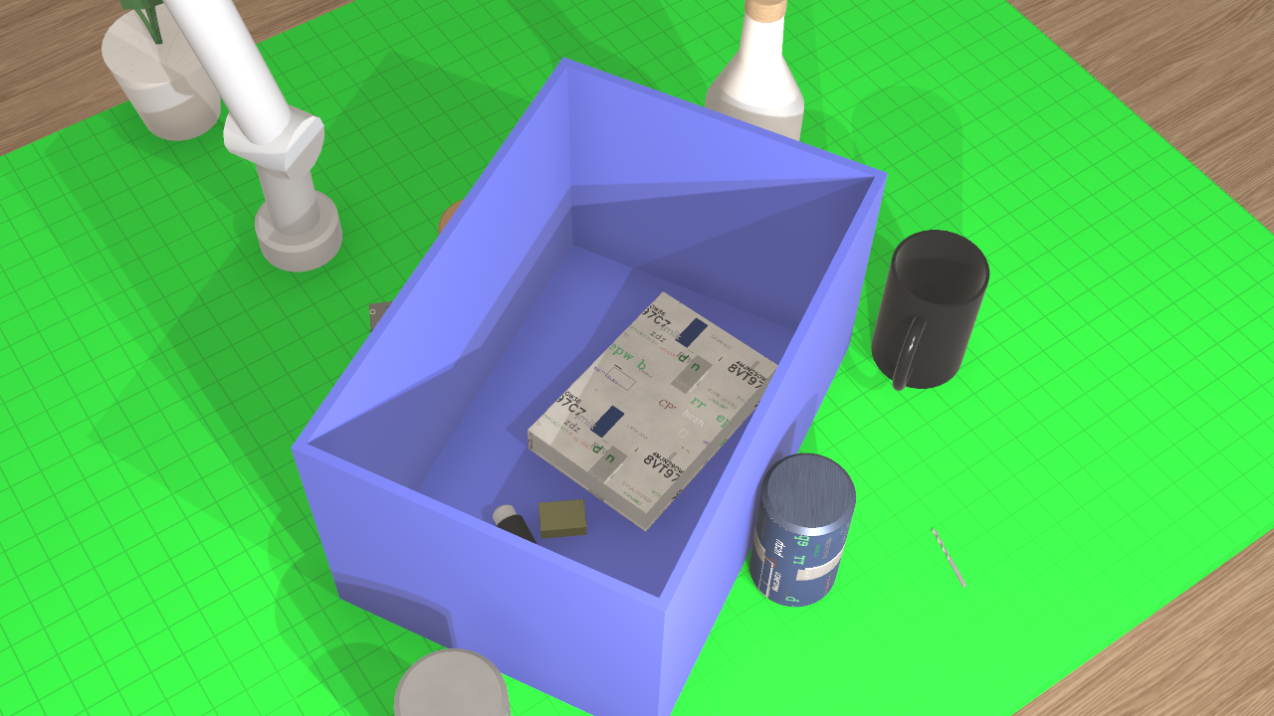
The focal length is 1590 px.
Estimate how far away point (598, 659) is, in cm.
104.7
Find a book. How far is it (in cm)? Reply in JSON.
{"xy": [652, 410], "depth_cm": 124.0}
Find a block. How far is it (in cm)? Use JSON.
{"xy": [562, 518], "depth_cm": 120.4}
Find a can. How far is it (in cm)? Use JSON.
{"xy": [801, 528], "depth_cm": 108.5}
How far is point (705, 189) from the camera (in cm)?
122.9
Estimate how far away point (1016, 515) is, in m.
1.230
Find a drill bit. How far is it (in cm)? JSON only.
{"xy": [950, 560], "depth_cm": 120.4}
